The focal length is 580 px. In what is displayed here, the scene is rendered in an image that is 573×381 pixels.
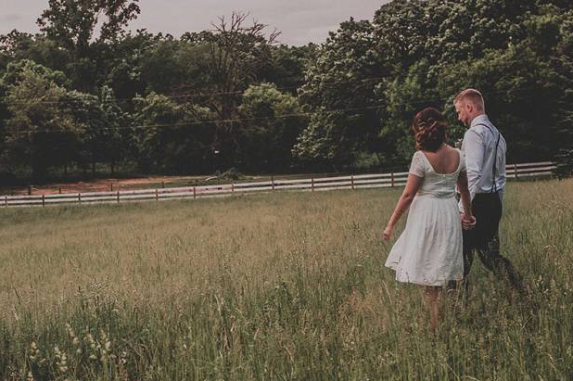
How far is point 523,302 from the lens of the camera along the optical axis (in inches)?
200

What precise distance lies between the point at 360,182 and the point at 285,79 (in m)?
45.7

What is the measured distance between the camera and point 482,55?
37.0 m

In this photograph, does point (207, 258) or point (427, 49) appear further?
point (427, 49)

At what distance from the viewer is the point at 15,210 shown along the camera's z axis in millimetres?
34189

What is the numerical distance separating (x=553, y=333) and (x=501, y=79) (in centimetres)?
3172

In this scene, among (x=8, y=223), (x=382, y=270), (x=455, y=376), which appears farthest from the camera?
(x=8, y=223)

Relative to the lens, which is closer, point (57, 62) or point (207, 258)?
point (207, 258)

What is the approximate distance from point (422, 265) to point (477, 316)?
600 mm

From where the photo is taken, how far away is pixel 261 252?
31.5ft

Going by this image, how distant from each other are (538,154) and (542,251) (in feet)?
119

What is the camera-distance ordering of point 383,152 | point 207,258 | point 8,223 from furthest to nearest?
point 383,152 > point 8,223 > point 207,258

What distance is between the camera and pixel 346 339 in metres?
3.93

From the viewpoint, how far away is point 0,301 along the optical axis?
7.32 metres

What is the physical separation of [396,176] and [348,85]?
12579mm

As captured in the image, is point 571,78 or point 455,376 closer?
point 455,376

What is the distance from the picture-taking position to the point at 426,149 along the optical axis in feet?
16.6

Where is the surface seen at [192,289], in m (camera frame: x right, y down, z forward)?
(-1.08, 1.13, 6.57)

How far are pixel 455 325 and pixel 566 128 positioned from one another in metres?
34.1

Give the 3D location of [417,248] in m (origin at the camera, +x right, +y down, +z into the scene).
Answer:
(1.12, 0.50, 4.93)

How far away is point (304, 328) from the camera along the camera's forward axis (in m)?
4.43

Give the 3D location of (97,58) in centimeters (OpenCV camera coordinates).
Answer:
(-2577, -1796, 7941)

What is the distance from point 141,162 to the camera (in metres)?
71.9
